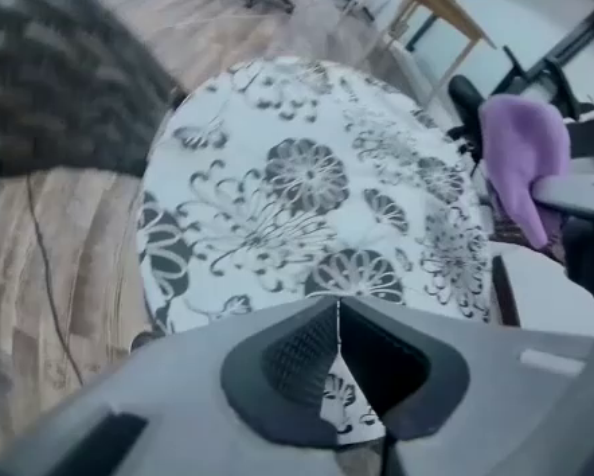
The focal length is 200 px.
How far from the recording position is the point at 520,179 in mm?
106

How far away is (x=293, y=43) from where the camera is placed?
0.940 meters

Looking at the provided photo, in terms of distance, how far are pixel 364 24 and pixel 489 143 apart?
333.5 centimetres

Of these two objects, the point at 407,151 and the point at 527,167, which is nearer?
the point at 527,167

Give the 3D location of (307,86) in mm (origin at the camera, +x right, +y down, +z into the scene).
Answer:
(4, -145, 163)

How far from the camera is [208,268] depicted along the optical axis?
0.127 m

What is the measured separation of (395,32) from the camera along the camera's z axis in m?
1.680

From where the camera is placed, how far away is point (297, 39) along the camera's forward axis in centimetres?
98.0

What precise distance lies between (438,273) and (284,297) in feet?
0.533

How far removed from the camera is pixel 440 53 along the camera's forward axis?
1287mm

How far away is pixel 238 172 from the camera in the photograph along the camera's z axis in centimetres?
13.9

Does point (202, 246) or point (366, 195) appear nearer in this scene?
point (202, 246)

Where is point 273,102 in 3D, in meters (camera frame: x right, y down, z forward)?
(-0.024, -0.111, 0.149)

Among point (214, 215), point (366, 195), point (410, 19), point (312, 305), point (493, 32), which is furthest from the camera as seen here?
point (410, 19)

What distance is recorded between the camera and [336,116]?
178 millimetres

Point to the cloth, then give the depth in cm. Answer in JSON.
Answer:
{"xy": [520, 148], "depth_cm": 9.7}

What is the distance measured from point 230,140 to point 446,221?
24.9 cm
